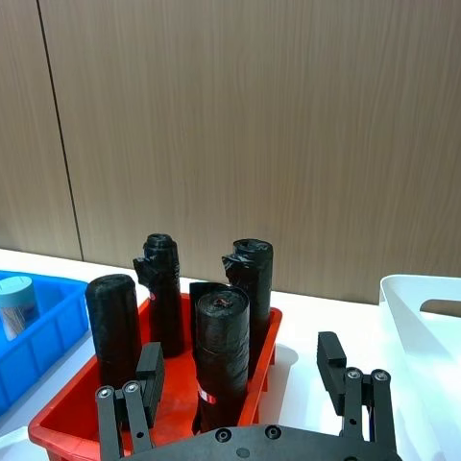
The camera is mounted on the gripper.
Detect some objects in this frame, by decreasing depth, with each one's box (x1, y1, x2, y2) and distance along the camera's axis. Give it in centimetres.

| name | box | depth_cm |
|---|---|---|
| black plastic bag roll | [133, 233, 184, 357] | 44.3 |
| black plastic bag roll | [223, 239, 273, 377] | 41.0 |
| red plastic bin | [29, 294, 282, 461] | 34.4 |
| black plastic bag roll | [85, 275, 141, 389] | 33.6 |
| black plastic bag roll | [193, 287, 249, 432] | 29.8 |

